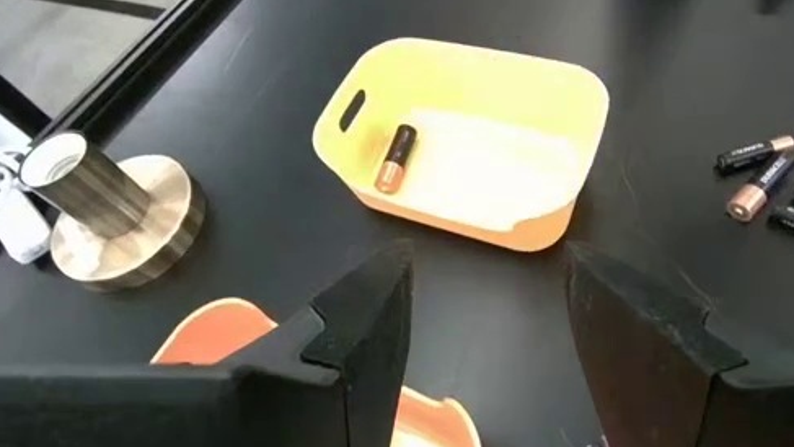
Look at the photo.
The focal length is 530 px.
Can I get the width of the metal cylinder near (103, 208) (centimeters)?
4.2 centimetres
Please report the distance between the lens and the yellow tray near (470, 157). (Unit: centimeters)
36.3 centimetres
